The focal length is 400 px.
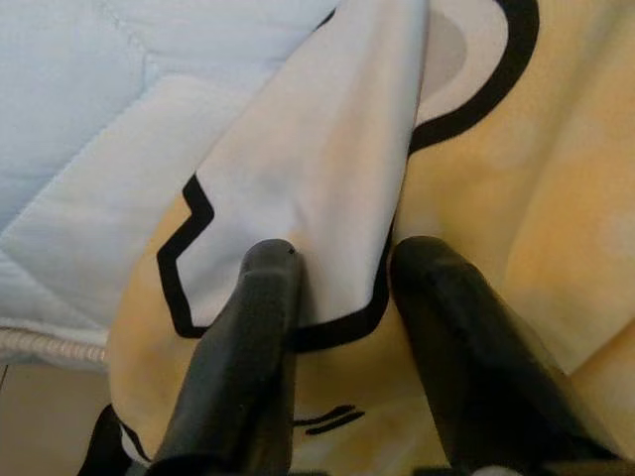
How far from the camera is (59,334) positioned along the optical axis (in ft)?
0.506

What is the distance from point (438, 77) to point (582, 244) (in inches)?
1.99

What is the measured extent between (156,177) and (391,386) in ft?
0.295

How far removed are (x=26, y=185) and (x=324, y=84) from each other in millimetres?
96

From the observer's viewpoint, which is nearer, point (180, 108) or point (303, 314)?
point (303, 314)

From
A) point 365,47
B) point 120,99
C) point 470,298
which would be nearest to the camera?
point 470,298

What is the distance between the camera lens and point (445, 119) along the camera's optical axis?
9.4cm

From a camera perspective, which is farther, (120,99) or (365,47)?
(120,99)

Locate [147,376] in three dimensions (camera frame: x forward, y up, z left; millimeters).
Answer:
(129, -45, 54)

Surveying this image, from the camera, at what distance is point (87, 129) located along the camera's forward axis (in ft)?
0.393

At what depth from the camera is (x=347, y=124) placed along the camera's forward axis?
9.5 cm

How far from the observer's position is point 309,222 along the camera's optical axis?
0.102 meters

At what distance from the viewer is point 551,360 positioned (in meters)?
0.064

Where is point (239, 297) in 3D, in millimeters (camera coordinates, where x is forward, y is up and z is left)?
(75, -12, 14)

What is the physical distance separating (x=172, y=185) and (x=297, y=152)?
45 millimetres

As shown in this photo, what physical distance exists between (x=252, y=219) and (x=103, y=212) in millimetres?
52

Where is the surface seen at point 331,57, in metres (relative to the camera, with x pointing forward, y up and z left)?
(0.095, 0.042, -0.004)

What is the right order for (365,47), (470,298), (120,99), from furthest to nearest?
(120,99) → (365,47) → (470,298)

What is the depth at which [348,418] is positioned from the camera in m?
0.110

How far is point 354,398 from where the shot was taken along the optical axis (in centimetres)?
10.4

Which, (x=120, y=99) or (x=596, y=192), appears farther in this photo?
(x=120, y=99)

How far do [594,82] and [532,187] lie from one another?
0.083 ft

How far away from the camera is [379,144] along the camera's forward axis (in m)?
0.093
